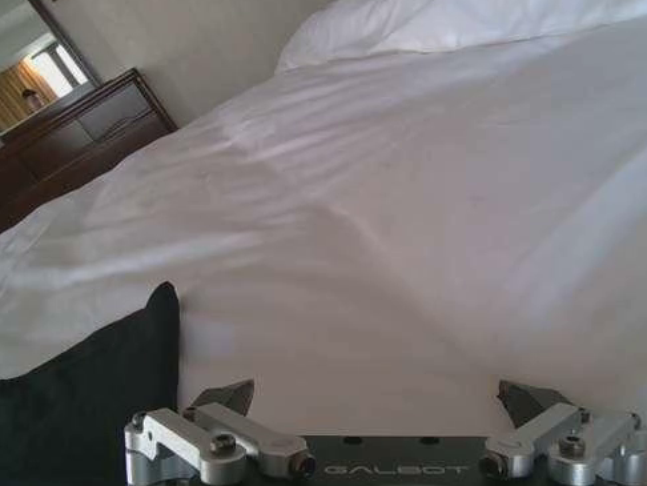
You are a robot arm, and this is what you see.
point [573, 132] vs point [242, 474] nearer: point [242, 474]
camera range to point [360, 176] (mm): 408
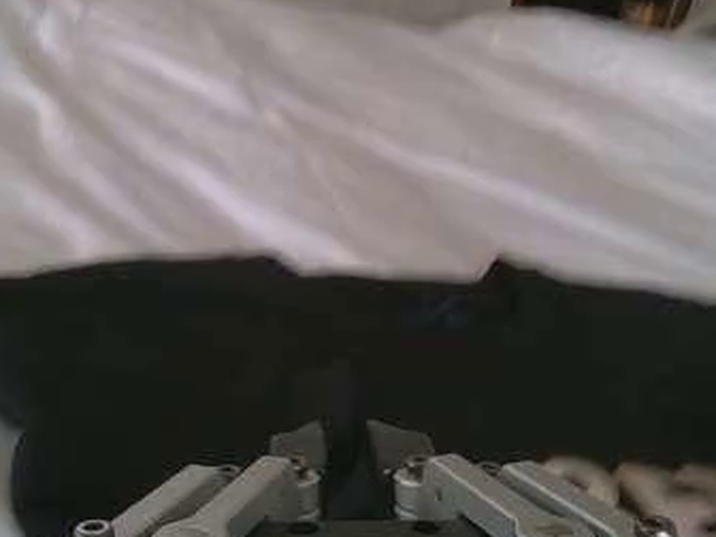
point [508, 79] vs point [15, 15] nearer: point [15, 15]
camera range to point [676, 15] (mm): 2692
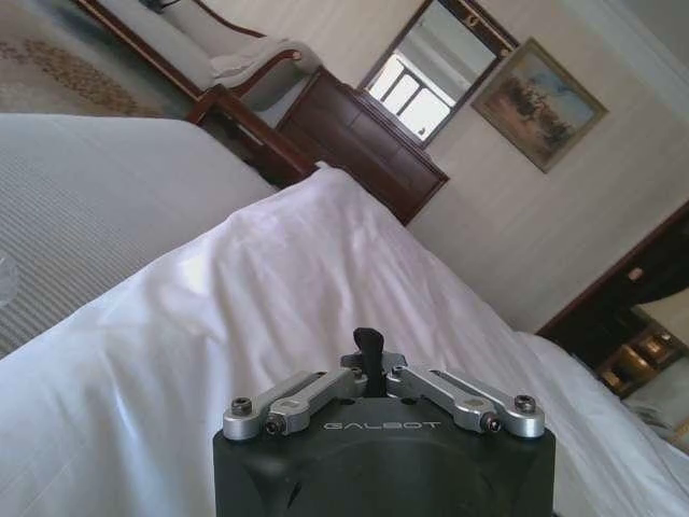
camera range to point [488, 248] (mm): 3533
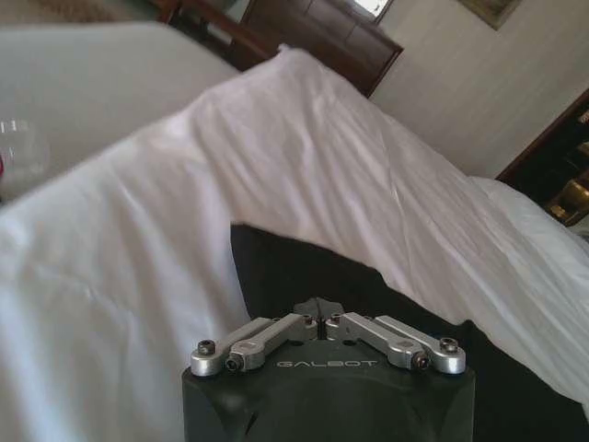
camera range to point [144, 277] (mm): 247
